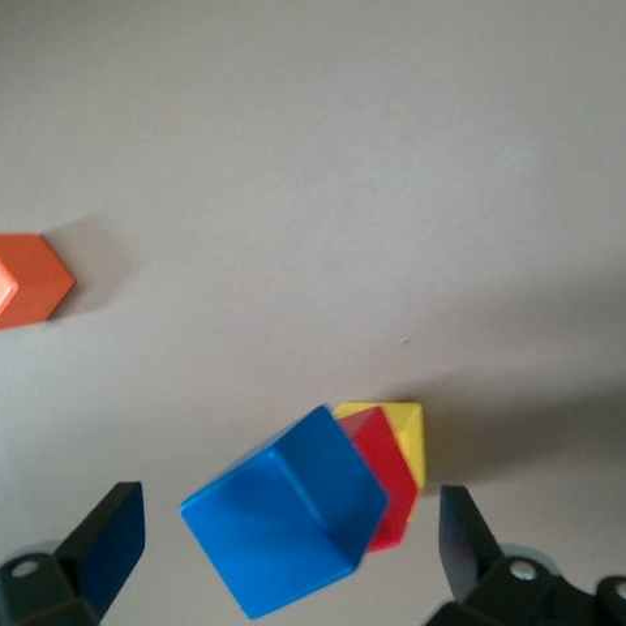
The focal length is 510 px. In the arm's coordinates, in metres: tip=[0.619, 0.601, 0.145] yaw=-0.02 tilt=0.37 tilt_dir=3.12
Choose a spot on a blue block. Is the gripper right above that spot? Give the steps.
Blue block: at (284, 522)
Spot straight below the gripper: (297, 498)
Gap right in the picture ≈ 0.002 m
Gap up in the picture ≈ 0.000 m
Picture right, in the arm's axes = (cos(yaw), sin(yaw)) = (cos(-0.02), sin(-0.02)) = (1.000, -0.020)
Picture up, in the arm's axes = (-sin(yaw), cos(yaw)) = (0.020, 1.000)
Move = gap right × picture right + gap up × picture up = 0.002 × (1.000, -0.020) + 0.000 × (0.020, 1.000) = (0.002, 0.000) m
Target = tip + move = (0.619, 0.601) + (0.002, 0.000) = (0.621, 0.601) m
Distance to move = √(0.002² + 0.000²) = 0.002 m
Lined up (within 0.02 m)? 0.002 < 0.02, so yes
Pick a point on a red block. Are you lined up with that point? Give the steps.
Red block: at (369, 431)
Spot straight below the gripper: (297, 498)
Gap right in the picture ≈ 0.006 m
Gap up in the picture ≈ 0.002 m
Picture right, in the arm's axes = (cos(yaw), sin(yaw)) = (cos(-0.02), sin(-0.02)) = (1.000, -0.020)
Picture up, in the arm's axes = (-sin(yaw), cos(yaw)) = (0.020, 1.000)
Move = gap right × picture right + gap up × picture up = 0.006 × (1.000, -0.020) + 0.002 × (0.020, 1.000) = (0.006, 0.002) m
Target = tip + move = (0.619, 0.601) + (0.006, 0.002) = (0.625, 0.603) m
Distance to move = √(0.006² + 0.002²) = 0.006 m
Lined up (within 0.02 m)? 0.006 < 0.02, so yes
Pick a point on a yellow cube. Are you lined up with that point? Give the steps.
Yellow cube: at (403, 416)
Spot straight below the gripper: (297, 498)
Gap right in the picture ≈ 0.007 m
Gap up in the picture ≈ -0.010 m, ignoring height (the point only appears above the landing spot because of the viewpoint)
Picture right, in the arm's axes = (cos(yaw), sin(yaw)) = (cos(-0.02), sin(-0.02)) = (1.000, -0.020)
Picture up, in the arm's axes = (-sin(yaw), cos(yaw)) = (0.020, 1.000)
Move = gap right × picture right + gap up × picture up = 0.007 × (1.000, -0.020) + (-0.010) × (0.020, 1.000) = (0.007, -0.010) m
Target = tip + move = (0.619, 0.601) + (0.007, -0.010) = (0.626, 0.591) m
Distance to move = √(0.007² + (-0.010)²) = 0.012 m
Lined up (within 0.02 m)? 0.012 < 0.02, so yes
